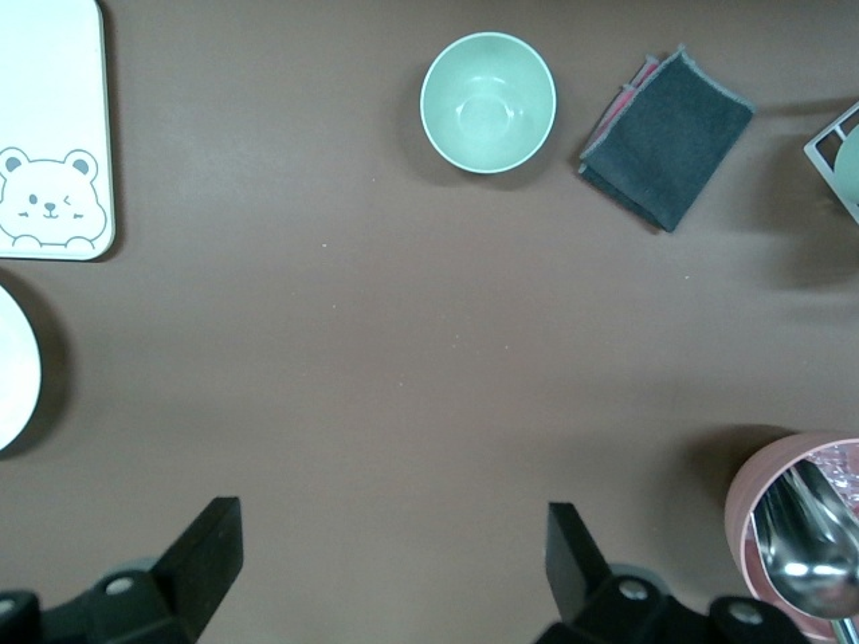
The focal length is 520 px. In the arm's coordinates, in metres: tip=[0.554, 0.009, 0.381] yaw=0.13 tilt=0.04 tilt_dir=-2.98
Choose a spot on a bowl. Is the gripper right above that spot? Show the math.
Bowl: pixel (487, 93)
Where the gripper would land: (433, 338)
Gap right in the picture ≈ 0.056 m
Gap up in the picture ≈ 0.238 m
Picture right, in the arm's axes = (cos(yaw), sin(yaw)) = (cos(0.13), sin(0.13)) = (0.992, 0.130)
Picture up, in the arm's axes = (-sin(yaw), cos(yaw)) = (-0.130, 0.992)
Move = gap right · picture right + gap up · picture up = 0.056 · (0.992, 0.130) + 0.238 · (-0.130, 0.992) = (0.025, 0.243) m
Goal = tip + move = (0.554, 0.009) + (0.025, 0.243) = (0.579, 0.252) m
Distance to move = √(0.025² + 0.243²) = 0.244 m
Lined up (within 0.02 m)? 0.244 ≥ 0.02, so no
